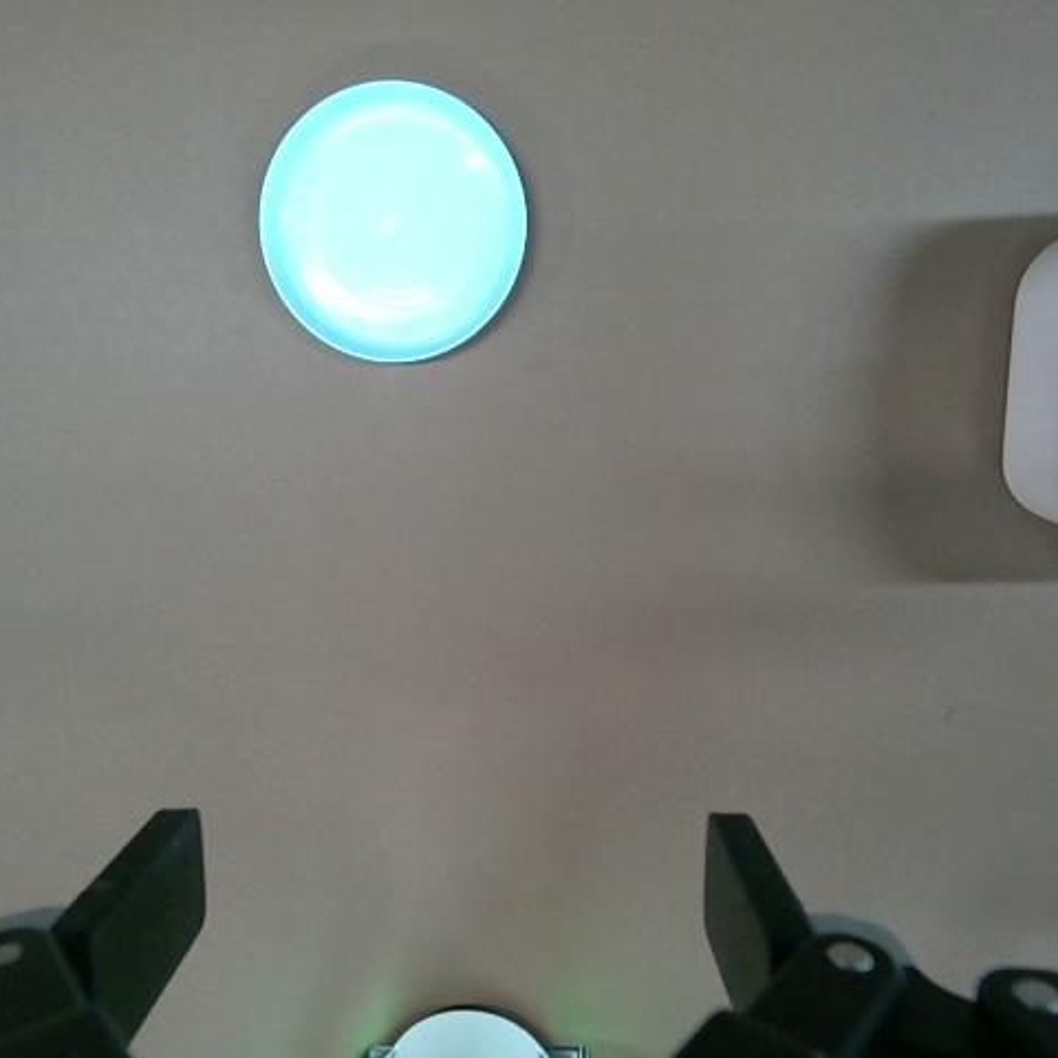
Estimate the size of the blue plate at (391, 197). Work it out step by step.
Real size ≈ 18.6 cm
Edge pixels: (393, 82), (393, 362)
Size in the image = 362 − 82 = 280 px
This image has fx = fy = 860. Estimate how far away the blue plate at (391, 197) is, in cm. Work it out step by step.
Distance = focal length × real size / size in the image = 860 × 18.6 / 280 = 57.1 cm
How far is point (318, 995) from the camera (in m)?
0.722
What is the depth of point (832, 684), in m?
0.651
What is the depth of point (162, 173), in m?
0.603
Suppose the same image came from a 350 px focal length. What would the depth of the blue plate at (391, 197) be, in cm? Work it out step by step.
Distance = focal length × real size / size in the image = 350 × 18.6 / 280 = 23.3 cm
